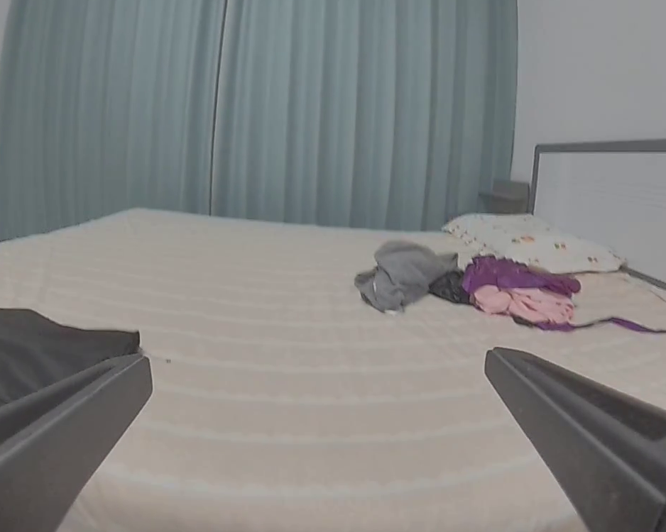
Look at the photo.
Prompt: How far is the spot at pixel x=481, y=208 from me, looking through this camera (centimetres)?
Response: 203.5cm.

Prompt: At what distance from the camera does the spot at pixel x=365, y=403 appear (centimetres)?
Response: 50.5cm.

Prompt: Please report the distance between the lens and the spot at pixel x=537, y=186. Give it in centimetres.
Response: 162.7cm.

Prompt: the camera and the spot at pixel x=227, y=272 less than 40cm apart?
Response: No.

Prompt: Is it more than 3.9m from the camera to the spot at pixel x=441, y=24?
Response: No.

